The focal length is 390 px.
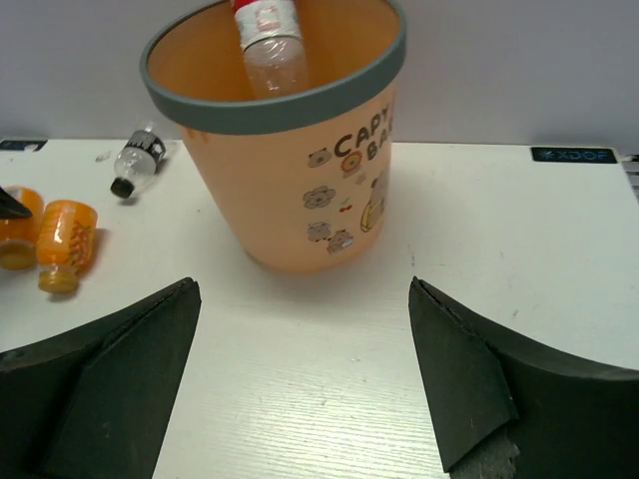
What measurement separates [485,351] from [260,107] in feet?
0.81

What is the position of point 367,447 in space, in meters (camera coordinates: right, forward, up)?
(0.044, 0.355, -0.185)

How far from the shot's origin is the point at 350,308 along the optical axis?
44.7 centimetres

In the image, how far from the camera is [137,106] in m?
0.66

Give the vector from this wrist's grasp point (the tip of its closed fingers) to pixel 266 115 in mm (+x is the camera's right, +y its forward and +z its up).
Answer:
(-33, 139, 113)

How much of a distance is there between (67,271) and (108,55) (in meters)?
0.34

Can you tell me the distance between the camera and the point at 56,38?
0.59 m

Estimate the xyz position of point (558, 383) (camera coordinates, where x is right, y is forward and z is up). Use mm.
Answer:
(36, 58, -21)

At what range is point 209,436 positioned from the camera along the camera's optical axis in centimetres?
37.9

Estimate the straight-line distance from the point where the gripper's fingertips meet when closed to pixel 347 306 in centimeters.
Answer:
30.6

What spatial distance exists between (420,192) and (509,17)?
232 mm

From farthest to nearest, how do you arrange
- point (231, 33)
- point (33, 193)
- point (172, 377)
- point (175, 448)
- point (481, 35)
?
point (33, 193)
point (481, 35)
point (231, 33)
point (175, 448)
point (172, 377)

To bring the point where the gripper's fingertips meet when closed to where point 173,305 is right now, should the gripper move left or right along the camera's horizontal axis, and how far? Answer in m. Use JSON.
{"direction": "left", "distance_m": 0.041}

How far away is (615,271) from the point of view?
43.3 cm

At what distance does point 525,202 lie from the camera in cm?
51.3

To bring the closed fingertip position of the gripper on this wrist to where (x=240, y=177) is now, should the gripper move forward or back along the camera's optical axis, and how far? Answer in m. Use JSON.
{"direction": "forward", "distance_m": 0.202}

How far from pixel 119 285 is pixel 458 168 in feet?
1.64

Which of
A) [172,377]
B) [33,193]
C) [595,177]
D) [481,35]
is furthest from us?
[33,193]

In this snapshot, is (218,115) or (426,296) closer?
(426,296)

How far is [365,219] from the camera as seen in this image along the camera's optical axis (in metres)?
0.44

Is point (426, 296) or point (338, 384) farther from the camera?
point (338, 384)

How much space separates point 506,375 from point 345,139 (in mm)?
285

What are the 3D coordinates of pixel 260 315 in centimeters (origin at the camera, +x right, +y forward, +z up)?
(-7.0, 45.6, -8.2)

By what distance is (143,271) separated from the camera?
0.52 metres

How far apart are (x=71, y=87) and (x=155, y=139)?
187mm

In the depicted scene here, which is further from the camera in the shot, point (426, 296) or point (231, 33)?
point (231, 33)

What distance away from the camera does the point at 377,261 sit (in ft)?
1.58
